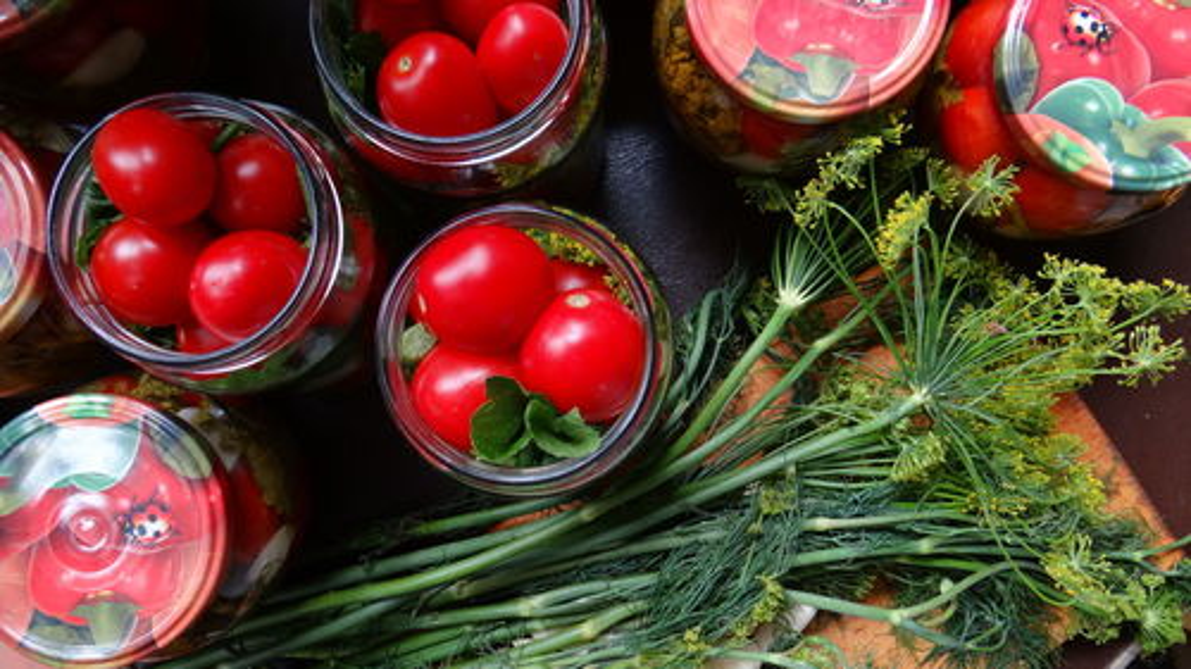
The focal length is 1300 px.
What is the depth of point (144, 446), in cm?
38.3
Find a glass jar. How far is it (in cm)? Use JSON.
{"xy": [308, 303], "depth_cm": 36.5}
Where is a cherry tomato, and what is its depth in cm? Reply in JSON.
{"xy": [482, 286], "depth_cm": 34.9}
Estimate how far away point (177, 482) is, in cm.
38.0
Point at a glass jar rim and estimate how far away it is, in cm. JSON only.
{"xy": [620, 424], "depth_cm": 36.1}
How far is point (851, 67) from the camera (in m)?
0.372
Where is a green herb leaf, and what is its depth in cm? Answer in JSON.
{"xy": [501, 422], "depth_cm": 34.8}
